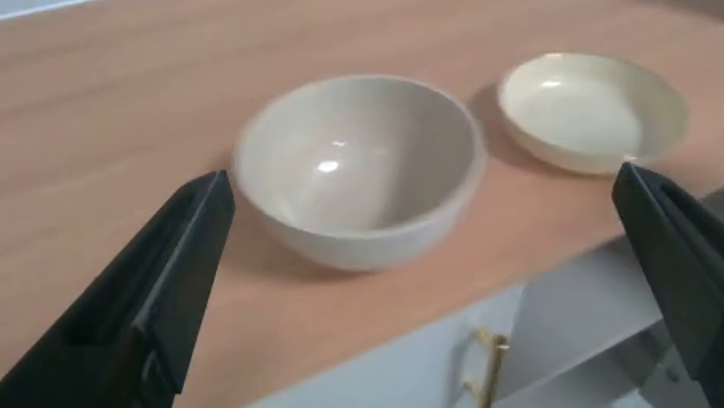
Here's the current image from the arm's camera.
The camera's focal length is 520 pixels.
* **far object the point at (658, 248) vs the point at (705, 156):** the point at (705, 156)
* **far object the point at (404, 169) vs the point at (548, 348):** the point at (548, 348)
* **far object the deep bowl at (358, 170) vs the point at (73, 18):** the point at (73, 18)
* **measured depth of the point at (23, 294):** 32.1 centimetres
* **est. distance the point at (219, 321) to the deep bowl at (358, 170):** 13.9 centimetres
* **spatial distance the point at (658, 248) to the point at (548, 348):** 61.7 centimetres
